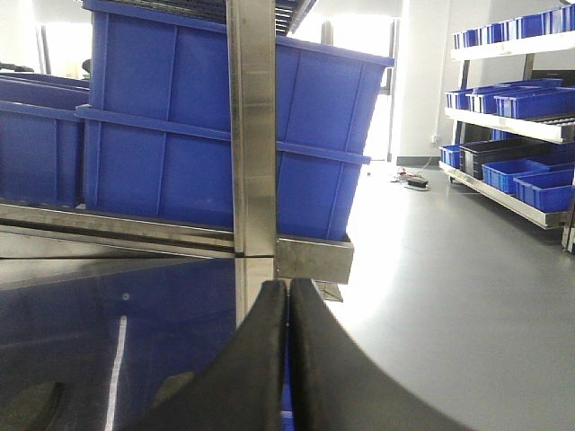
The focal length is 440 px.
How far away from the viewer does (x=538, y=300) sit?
7.814ft

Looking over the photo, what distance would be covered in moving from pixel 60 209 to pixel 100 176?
7.8cm

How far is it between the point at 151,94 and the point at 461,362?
5.727 feet

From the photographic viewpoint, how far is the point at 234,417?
62 mm

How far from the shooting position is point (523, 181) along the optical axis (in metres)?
3.281

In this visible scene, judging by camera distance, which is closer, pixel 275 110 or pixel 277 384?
pixel 277 384

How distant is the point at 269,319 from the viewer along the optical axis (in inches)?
3.75

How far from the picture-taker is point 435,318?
2220mm

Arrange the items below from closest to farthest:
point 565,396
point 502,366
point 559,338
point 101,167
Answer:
point 101,167
point 565,396
point 502,366
point 559,338

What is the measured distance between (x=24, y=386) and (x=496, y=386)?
71.14 inches

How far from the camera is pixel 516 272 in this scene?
2693 mm

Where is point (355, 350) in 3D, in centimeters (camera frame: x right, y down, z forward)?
(1.3, 2.8, 8.3)

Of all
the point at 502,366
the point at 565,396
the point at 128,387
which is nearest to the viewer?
the point at 128,387

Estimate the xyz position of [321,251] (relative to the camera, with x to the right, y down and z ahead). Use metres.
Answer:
(0.056, 0.083, 0.729)

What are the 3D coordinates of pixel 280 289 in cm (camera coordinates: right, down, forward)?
(-0.2, 2.3, 11.5)

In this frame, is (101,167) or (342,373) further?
(101,167)

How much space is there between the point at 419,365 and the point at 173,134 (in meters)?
1.585

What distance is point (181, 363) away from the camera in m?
0.411

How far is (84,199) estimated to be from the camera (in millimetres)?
789

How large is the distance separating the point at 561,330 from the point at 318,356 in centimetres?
246.6

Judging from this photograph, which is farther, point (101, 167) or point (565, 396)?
point (565, 396)

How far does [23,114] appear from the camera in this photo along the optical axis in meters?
0.722

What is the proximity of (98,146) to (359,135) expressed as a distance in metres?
0.421
